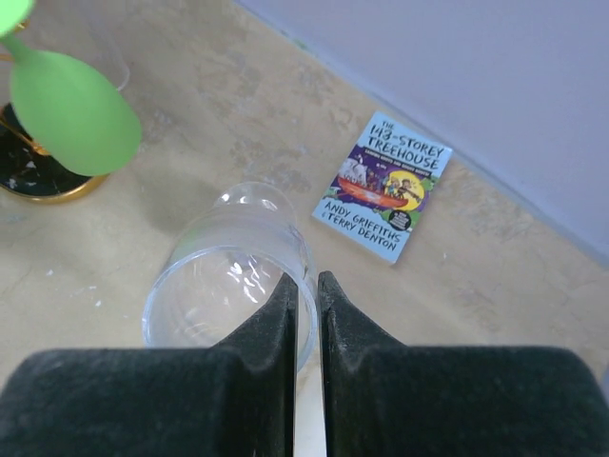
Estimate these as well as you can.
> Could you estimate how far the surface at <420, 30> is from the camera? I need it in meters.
0.471 m
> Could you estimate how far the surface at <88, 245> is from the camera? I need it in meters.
0.474 m
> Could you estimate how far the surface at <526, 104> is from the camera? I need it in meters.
0.469 m
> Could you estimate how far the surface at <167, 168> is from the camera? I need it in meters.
0.514 m
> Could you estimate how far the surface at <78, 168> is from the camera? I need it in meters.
0.337 m
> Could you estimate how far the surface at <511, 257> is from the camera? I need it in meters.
0.558 m
